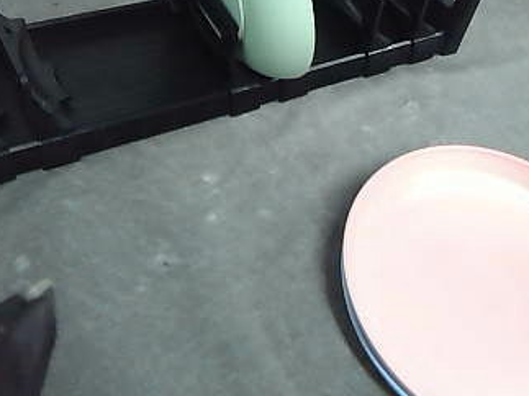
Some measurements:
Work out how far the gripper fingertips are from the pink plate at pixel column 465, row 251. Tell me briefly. approx 38.0 cm
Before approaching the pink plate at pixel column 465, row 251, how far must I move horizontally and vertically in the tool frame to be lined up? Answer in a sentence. You'd move 9.6 cm right and 17.9 cm down.
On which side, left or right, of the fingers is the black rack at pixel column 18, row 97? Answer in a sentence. For the black rack at pixel column 18, row 97, it's left.
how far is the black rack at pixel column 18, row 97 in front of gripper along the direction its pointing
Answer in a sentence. That'd be 35.3 cm.
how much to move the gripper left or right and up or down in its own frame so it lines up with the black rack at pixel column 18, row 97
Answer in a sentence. The gripper should go 19.5 cm left and 8.3 cm down.
